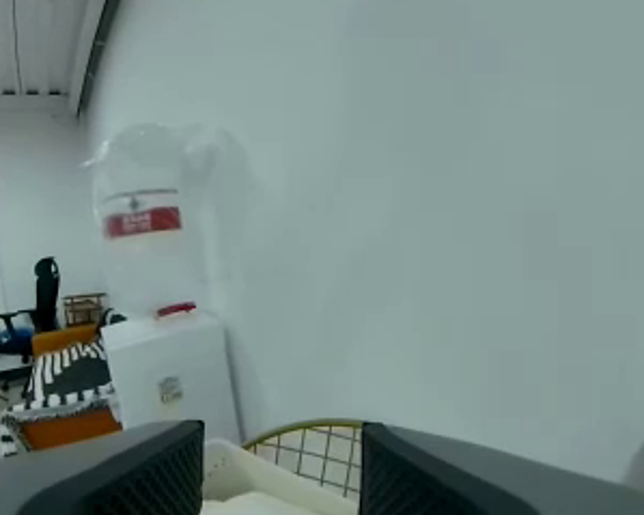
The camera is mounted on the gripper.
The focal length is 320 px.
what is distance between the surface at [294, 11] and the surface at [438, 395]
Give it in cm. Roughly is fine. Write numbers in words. Sixty-six centimetres.
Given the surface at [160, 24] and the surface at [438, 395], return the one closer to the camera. The surface at [438, 395].
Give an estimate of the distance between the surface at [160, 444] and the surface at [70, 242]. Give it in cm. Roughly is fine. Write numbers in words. Three hundred sixty-six centimetres.
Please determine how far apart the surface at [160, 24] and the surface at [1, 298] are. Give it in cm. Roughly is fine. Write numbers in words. Three hundred nine centimetres.
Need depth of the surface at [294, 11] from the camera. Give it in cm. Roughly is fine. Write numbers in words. Fifty-one centimetres.
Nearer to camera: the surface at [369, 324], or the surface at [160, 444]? The surface at [160, 444].
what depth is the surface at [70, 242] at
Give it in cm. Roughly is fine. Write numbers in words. Two hundred seventy-four centimetres.
